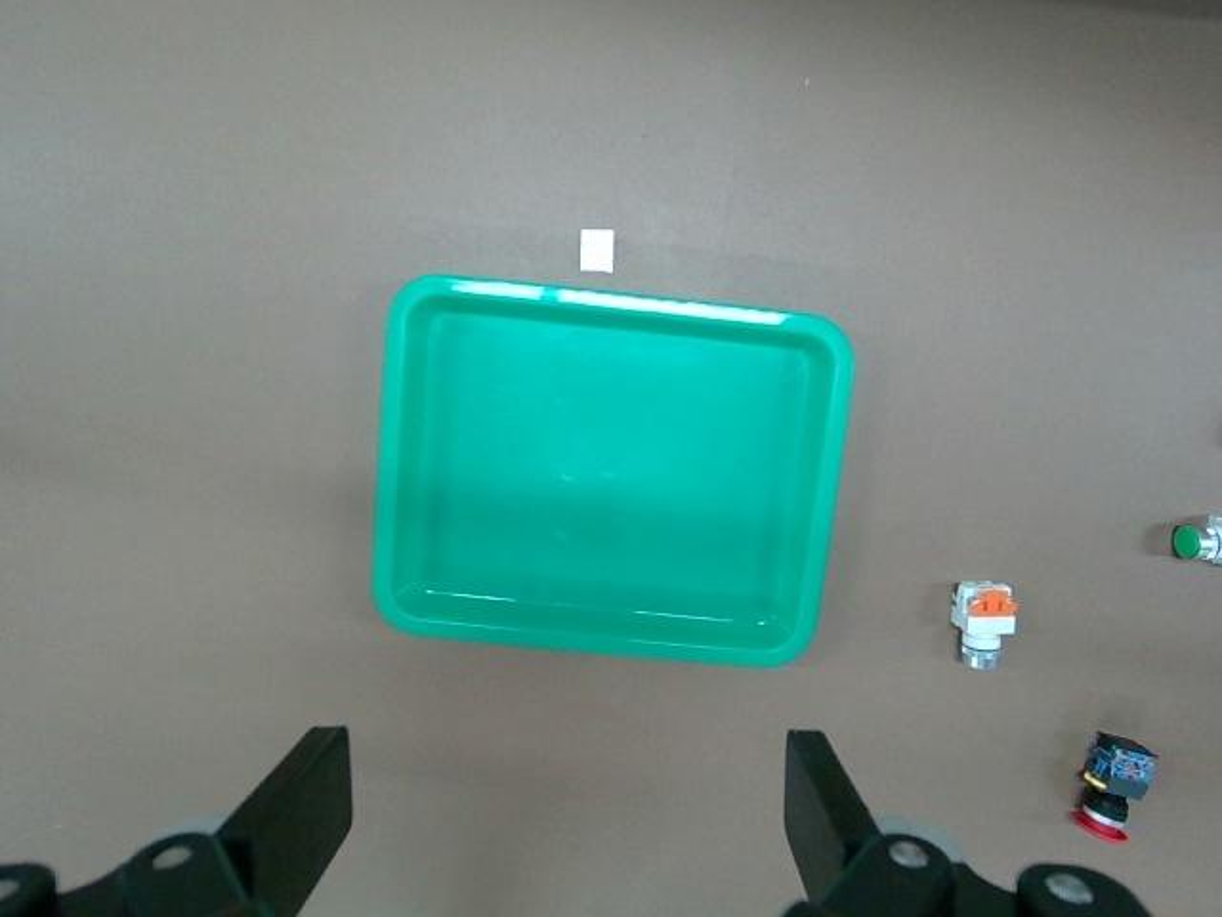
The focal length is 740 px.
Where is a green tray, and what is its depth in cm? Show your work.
Location: (608, 469)
Edges: (381, 450), (835, 495)
Size in pixels = √((835 - 381)² + (495 - 450)²) = 456 px
Actual size ≈ 33.5 cm
Depth = focal length × actual size / size in pixels = 740 × 33.5 / 456 = 54.4 cm
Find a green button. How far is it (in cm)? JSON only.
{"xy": [1186, 543], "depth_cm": 56.9}
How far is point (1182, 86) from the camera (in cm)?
52.4
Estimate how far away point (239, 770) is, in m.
0.612
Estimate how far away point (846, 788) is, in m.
0.125
